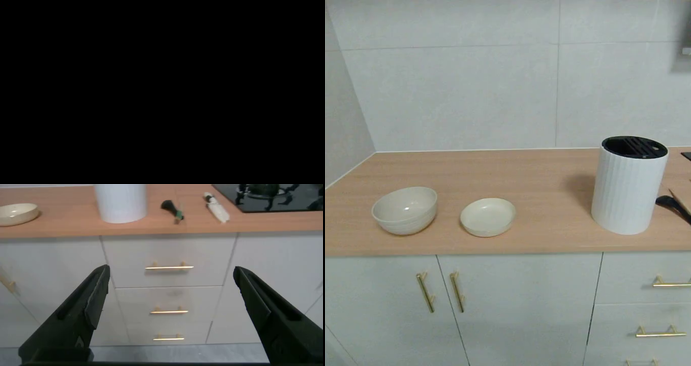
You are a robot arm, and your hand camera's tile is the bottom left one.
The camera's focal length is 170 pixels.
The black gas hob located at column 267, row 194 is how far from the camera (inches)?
It's about 22.1in away.
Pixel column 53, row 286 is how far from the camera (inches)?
It's about 23.9in away.
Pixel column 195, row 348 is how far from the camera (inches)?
It's about 35.2in away.
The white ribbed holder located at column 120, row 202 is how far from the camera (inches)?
It's about 16.9in away.
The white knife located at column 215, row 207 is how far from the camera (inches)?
It's about 19.2in away.
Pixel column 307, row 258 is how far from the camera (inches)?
It's about 19.3in away.
